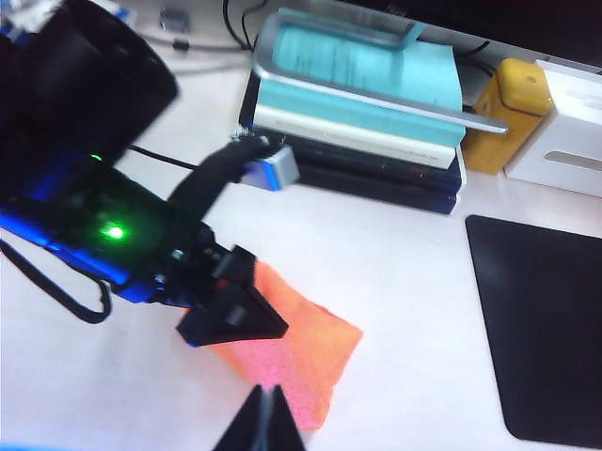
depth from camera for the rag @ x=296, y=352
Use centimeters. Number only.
39.3
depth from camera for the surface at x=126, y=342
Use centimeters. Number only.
39.2
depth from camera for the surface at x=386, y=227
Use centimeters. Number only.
53.2
